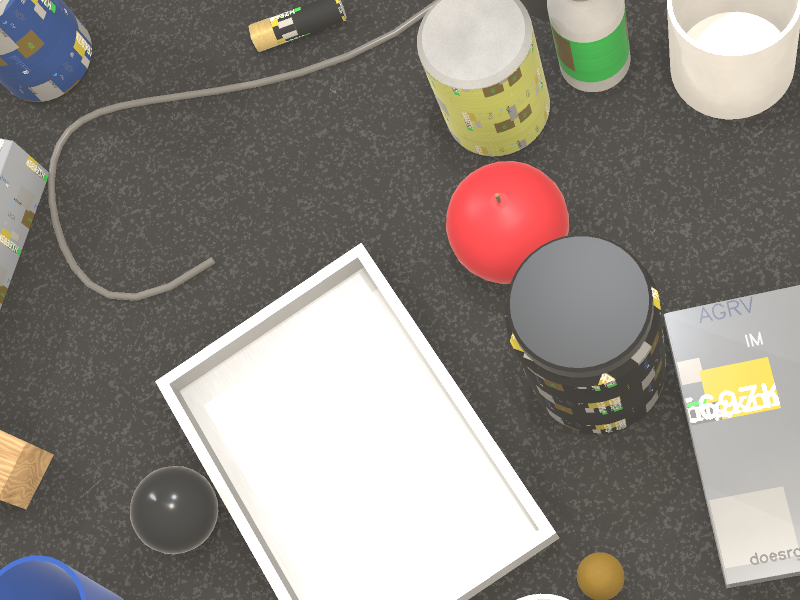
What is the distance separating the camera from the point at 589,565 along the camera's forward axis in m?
0.81

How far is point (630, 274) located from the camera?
0.74m

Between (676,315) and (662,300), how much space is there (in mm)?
29

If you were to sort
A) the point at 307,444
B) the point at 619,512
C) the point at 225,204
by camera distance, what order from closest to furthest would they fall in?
the point at 619,512, the point at 307,444, the point at 225,204

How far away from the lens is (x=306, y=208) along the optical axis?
3.137 ft

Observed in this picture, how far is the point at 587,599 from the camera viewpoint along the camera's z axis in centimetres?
83.0

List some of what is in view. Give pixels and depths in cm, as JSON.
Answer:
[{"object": "ball", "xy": [173, 510], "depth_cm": 84.8}]

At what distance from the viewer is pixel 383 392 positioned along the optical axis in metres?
0.90

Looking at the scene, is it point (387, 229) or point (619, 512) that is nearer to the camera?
point (619, 512)

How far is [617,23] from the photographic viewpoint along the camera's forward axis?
2.846 feet

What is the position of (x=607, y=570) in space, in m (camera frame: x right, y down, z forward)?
(0.124, 0.162, 0.806)

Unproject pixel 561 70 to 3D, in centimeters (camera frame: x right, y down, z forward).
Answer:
(11.3, -16.1, 94.0)

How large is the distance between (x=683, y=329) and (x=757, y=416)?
0.07 m

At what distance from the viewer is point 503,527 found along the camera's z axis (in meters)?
0.85

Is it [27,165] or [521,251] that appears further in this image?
[27,165]

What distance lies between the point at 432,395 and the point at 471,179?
0.476 feet

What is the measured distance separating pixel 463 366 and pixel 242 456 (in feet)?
0.53

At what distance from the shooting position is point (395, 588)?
0.85 metres
